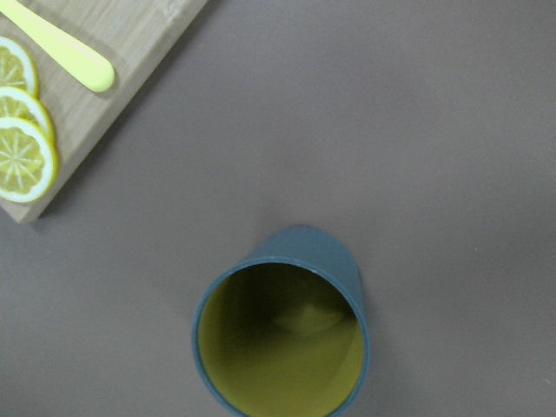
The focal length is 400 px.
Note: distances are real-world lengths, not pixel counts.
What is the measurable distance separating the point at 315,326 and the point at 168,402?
133 mm

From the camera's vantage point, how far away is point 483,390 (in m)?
0.263

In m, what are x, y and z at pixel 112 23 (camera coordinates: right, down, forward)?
(-0.106, -0.117, 0.256)

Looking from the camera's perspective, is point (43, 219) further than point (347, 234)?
Yes

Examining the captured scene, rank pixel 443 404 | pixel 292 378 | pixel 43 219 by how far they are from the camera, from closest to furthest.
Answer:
1. pixel 292 378
2. pixel 443 404
3. pixel 43 219

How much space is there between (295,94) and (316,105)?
0.015 m

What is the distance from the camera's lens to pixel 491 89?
238mm

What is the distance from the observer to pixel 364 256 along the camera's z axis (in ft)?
0.871

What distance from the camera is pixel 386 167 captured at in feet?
0.838

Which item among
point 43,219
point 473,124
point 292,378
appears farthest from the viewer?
point 43,219

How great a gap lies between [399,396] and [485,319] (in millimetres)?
78

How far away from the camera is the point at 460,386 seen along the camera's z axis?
0.266 meters

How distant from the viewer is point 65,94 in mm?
268

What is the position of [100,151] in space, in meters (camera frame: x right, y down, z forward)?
(-0.128, -0.040, 0.288)

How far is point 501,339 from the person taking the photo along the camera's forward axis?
0.842 feet

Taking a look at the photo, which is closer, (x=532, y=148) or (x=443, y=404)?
(x=532, y=148)

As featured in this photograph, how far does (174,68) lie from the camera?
27.0cm

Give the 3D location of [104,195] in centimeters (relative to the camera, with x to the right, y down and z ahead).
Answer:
(-12.7, -0.8, 29.2)

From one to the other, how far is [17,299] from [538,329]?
0.377 metres

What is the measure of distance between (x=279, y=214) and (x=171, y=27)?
13.7 cm

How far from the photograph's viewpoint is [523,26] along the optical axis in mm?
231

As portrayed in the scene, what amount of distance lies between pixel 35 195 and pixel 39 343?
5.05 inches

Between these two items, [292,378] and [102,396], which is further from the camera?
[102,396]
